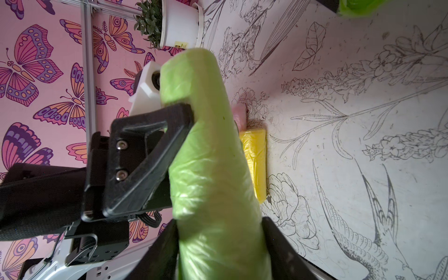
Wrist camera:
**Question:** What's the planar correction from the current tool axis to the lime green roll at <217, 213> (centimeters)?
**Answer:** 0.2 centimetres to the left and 2.0 centimetres up

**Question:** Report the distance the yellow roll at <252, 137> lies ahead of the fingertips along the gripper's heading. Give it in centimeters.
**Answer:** about 21.6 centimetres

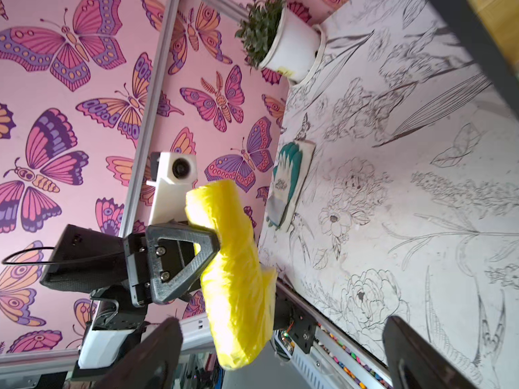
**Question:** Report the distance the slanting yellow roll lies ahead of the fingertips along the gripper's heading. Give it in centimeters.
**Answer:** about 7.6 centimetres

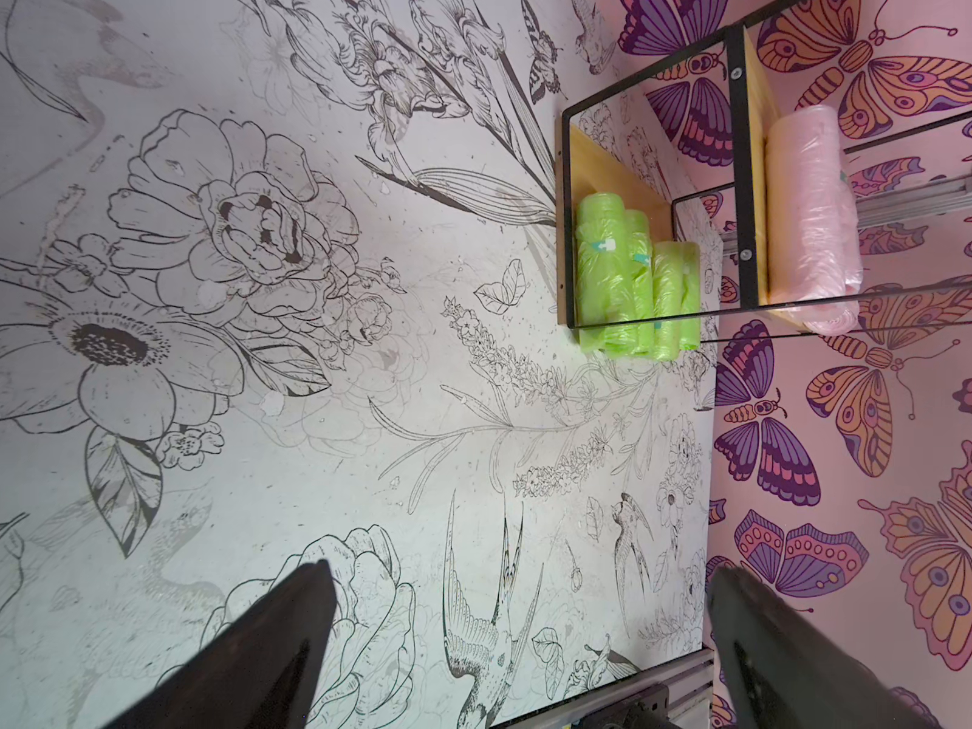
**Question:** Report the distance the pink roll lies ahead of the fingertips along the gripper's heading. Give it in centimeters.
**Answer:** about 23.7 centimetres

